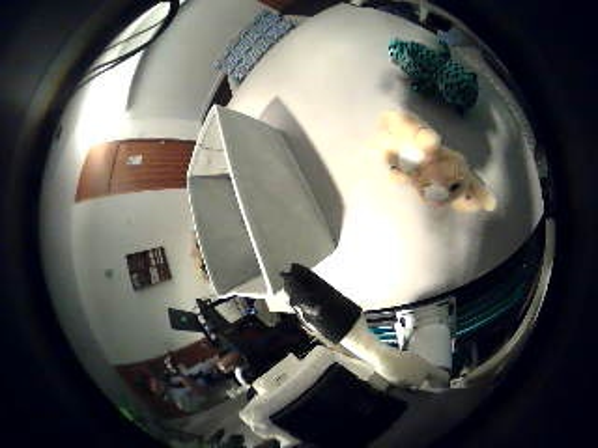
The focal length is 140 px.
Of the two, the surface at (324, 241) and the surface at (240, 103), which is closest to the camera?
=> the surface at (324, 241)
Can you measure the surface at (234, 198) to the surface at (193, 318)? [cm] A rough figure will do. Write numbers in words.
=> one hundred eighteen centimetres
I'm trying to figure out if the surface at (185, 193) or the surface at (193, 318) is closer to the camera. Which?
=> the surface at (193, 318)
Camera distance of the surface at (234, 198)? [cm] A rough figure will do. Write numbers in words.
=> forty-one centimetres
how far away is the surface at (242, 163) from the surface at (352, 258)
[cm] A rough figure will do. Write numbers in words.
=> twenty-four centimetres
